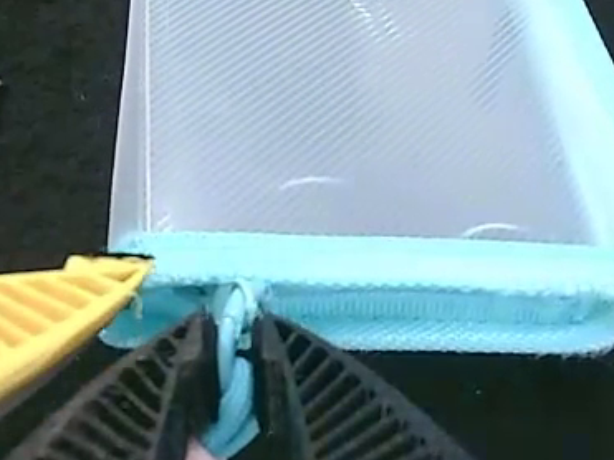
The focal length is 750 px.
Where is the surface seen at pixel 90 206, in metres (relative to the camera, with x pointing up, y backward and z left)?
(0.007, -0.217, 0.063)

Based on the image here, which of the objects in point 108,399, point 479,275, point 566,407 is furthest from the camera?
point 566,407

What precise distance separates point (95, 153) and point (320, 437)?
5.84 inches

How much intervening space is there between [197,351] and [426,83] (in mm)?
148

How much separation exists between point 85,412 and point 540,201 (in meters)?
0.15

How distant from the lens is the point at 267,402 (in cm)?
11.6

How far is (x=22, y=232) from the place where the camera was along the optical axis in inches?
8.37

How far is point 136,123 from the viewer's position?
0.22m

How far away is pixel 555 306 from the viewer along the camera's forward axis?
6.88 inches

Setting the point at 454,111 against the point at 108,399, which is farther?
the point at 454,111

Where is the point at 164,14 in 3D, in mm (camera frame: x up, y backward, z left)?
(68, -238, 45)

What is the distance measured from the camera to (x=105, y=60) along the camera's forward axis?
0.24m

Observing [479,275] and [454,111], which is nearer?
[479,275]

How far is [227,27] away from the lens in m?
0.24

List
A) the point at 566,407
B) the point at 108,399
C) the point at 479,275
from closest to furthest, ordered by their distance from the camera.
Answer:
the point at 108,399
the point at 479,275
the point at 566,407

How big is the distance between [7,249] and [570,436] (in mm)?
165

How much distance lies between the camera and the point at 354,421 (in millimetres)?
103

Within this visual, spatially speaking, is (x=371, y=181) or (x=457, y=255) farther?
(x=371, y=181)

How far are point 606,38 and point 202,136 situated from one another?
5.55 inches

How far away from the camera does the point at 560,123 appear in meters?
0.23

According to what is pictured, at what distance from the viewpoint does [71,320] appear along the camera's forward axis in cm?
10.5

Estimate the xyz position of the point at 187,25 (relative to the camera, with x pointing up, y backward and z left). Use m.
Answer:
(0.064, -0.237, 0.038)

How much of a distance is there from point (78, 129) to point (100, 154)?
1.1 centimetres
